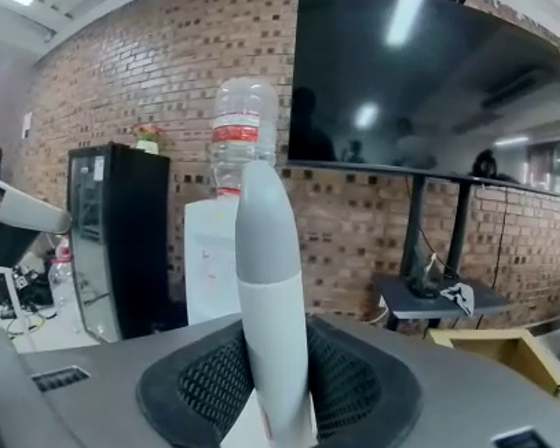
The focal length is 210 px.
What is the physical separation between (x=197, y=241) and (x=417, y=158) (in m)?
0.781

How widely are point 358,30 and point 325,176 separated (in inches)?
25.43

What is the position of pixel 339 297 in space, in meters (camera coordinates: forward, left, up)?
(1.096, -0.322, -0.408)

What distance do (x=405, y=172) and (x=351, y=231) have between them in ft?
1.609

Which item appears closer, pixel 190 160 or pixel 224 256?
pixel 224 256

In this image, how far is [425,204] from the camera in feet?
3.073

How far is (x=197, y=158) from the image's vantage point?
1093 mm

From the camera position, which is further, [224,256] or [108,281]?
[108,281]

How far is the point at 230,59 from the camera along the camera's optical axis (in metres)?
0.965

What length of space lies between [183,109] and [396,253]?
1454 millimetres

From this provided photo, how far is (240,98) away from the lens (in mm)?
655

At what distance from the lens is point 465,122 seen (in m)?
0.494

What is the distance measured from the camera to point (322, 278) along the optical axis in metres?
1.091

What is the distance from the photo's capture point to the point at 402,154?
0.564 meters

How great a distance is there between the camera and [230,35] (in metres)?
0.936

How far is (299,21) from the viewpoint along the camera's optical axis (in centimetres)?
53.8

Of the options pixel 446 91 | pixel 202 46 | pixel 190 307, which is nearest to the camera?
pixel 446 91

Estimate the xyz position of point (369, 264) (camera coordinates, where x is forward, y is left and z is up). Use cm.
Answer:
(103.8, -46.8, -21.9)

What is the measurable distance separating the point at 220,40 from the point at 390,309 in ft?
5.165

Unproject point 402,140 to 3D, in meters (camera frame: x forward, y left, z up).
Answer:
(0.556, -0.382, 0.254)

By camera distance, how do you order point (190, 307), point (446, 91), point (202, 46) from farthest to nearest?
point (202, 46), point (190, 307), point (446, 91)

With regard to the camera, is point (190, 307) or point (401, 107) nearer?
point (401, 107)

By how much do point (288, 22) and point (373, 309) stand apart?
171.8cm
